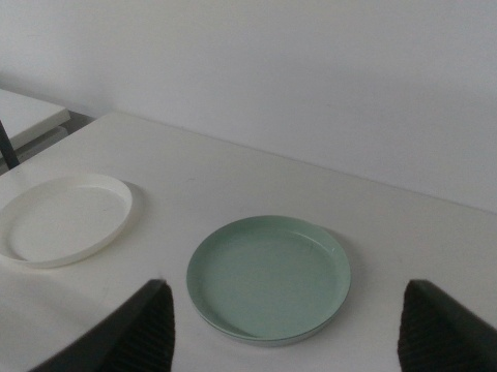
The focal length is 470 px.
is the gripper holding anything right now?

no, nothing

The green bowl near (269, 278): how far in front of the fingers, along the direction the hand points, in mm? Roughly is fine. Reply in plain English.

Ignoring sideways offset, the green bowl near (269, 278) is ahead of the fingertips along the gripper's pointing direction by 364 mm.

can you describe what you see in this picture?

two shallow round dishes sit on a pale surface, a muted green one near the middle and a white one at the left edge. both look empty, and a plain light wall runs behind them. two dark gripper fingers poke in at the bottom, and part of a white object and a dark pole show at the far left.

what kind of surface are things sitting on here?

they're on a plain, pale tabletop next to a light-coloured wall.

